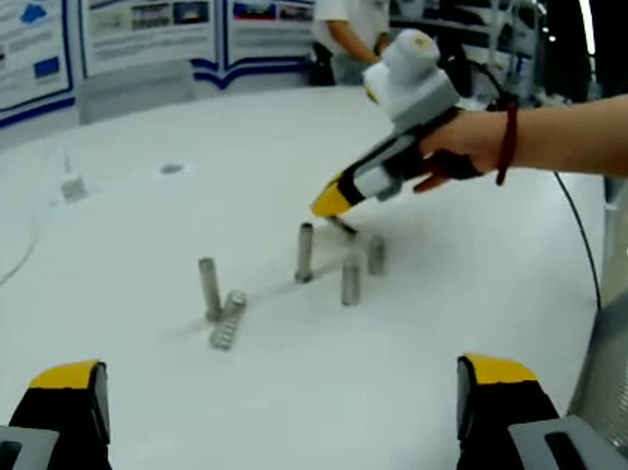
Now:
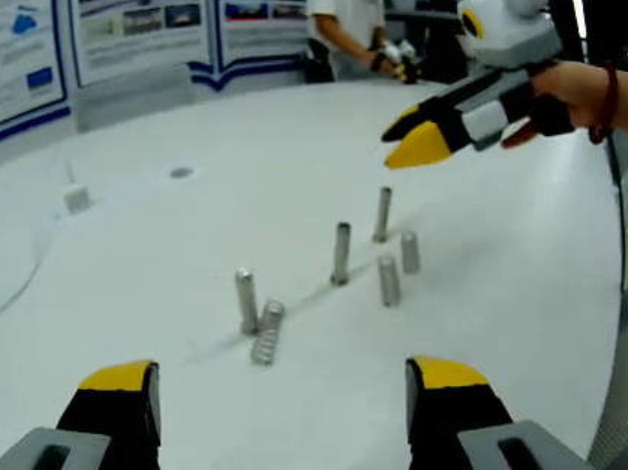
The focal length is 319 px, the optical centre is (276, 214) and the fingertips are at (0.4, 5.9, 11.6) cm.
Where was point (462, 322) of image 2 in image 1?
[420, 325]
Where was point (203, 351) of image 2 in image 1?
[167, 333]
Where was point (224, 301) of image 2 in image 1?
[191, 290]
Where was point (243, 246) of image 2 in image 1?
[217, 240]
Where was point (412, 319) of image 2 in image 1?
[373, 318]
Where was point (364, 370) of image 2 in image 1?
[317, 361]
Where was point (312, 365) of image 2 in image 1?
[271, 353]
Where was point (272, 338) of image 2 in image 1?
[232, 326]
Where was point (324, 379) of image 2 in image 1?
[277, 366]
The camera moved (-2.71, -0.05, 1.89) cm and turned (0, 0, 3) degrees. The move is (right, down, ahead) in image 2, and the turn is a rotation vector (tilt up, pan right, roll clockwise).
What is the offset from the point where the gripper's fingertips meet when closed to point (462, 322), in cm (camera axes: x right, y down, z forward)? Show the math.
Match in image 1: (420, 325)
Lens distortion: too large to triangulate
Depth ≈ 21.5 cm
Right of the camera ≈ 15.0 cm
Down from the camera ≈ 8.8 cm
Offset = (right, down, depth) - fingertips = (15.0, 8.8, 21.5) - (0.4, 5.9, 11.6) = (14.6, 2.9, 9.9) cm
Is that point where the fingertips would close? no
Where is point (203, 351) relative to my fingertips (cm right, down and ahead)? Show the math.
Match in image 1: (167, 333)
Lens distortion: too large to triangulate
Depth ≈ 21.3 cm
Right of the camera ≈ -5.4 cm
Down from the camera ≈ 10.0 cm
Offset = (right, down, depth) - fingertips = (-5.4, 10.0, 21.3) - (0.4, 5.9, 11.6) = (-5.8, 4.1, 9.7) cm
Is that point where the fingertips would close? no
